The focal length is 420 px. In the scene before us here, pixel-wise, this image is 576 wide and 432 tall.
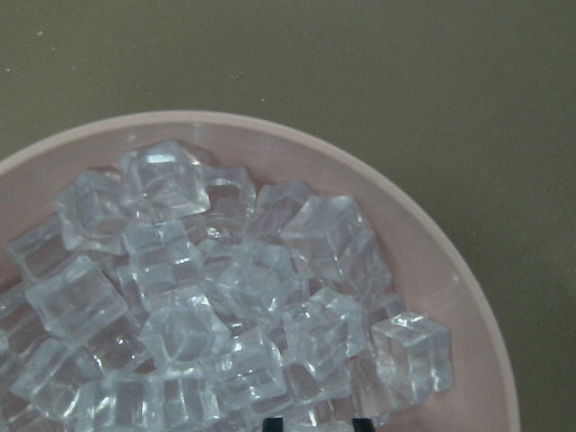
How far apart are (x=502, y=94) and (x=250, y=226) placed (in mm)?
169

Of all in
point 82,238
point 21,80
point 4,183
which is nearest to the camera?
point 4,183

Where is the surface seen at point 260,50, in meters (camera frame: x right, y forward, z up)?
(-0.015, 0.227, 0.091)

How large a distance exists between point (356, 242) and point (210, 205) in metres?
0.055

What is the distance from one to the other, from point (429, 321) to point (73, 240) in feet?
0.425

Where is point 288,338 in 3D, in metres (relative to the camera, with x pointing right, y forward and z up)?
(0.000, 0.159, -0.046)

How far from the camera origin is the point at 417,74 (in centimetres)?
23.1

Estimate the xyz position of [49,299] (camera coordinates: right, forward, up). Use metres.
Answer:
(-0.083, 0.146, -0.028)

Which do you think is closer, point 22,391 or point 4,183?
point 4,183

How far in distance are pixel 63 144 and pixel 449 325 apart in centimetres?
13.9

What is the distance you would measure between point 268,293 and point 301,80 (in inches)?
5.06

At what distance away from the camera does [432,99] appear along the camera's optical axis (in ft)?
0.759

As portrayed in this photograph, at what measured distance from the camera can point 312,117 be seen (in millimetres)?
228

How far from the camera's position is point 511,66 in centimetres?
23.4

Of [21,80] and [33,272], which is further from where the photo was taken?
[21,80]

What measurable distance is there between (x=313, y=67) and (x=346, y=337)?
14.6 cm

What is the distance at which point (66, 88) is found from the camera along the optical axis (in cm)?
22.1

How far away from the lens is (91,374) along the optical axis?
0.508 ft

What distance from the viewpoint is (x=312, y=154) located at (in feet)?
0.425

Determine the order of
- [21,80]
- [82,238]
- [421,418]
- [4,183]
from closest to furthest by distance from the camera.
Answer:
[4,183], [82,238], [421,418], [21,80]

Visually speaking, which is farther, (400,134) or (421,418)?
(400,134)

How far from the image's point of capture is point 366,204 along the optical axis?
0.145 metres

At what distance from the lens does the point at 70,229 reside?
14.4cm
